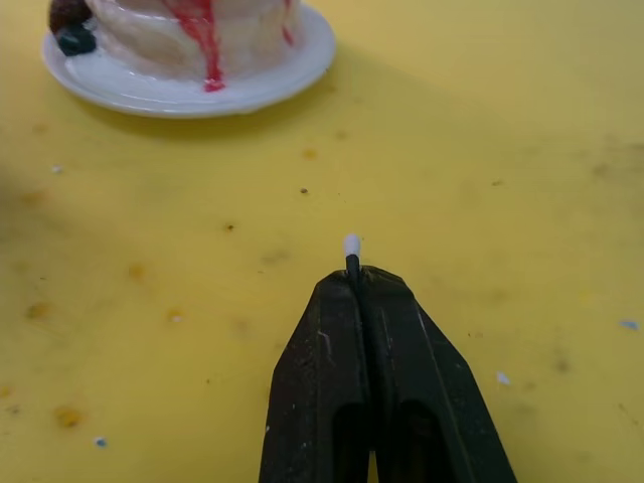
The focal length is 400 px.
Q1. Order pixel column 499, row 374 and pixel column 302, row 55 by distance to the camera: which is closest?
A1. Pixel column 499, row 374, I think.

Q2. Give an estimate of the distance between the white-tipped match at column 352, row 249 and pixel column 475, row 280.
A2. Close to 4.0 centimetres.

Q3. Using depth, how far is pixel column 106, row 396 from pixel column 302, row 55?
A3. My estimate is 14.0 centimetres.

